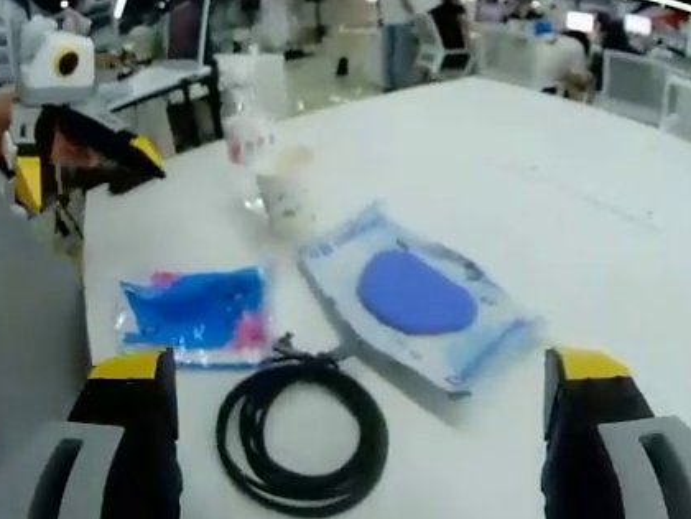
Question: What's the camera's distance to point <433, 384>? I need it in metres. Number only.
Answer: 0.227

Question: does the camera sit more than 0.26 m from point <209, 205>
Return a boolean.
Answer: True

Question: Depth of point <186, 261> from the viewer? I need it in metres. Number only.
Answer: 0.353

